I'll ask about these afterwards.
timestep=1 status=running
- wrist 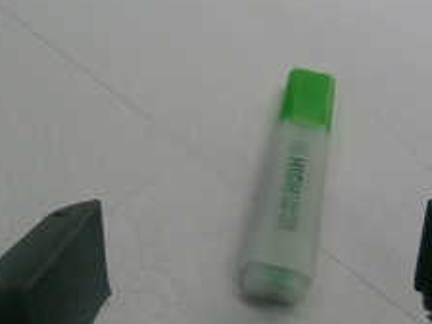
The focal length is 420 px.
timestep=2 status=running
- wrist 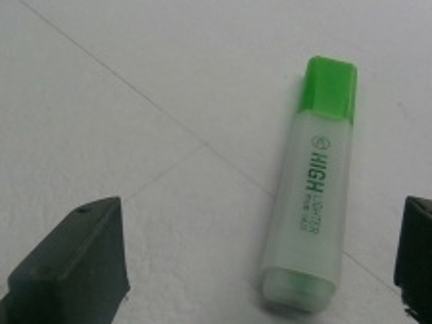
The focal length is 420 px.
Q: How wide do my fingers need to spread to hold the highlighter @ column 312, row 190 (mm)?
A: 24 mm
